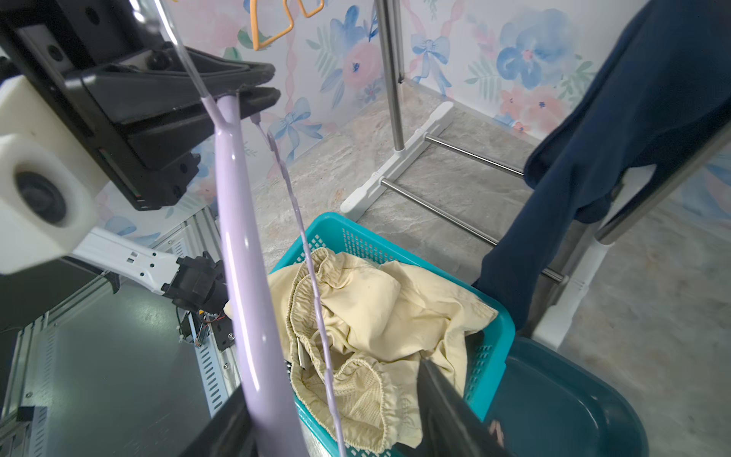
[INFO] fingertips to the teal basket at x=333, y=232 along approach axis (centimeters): 38.5
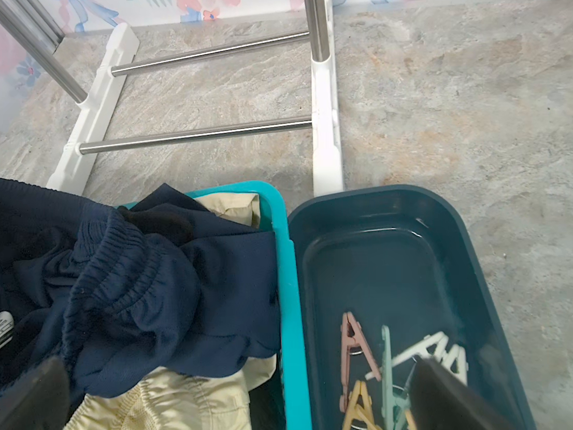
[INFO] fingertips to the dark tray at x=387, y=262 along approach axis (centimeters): 23.0
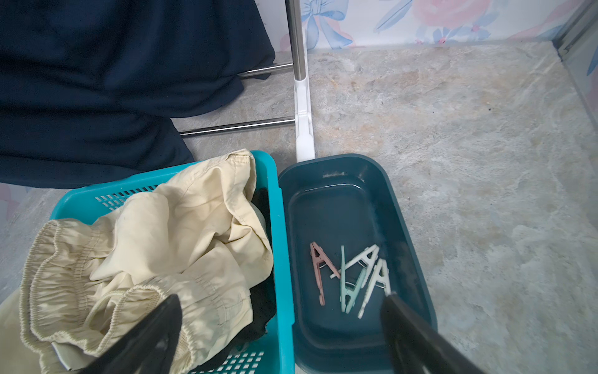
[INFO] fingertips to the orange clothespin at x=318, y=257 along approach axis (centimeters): 17.4
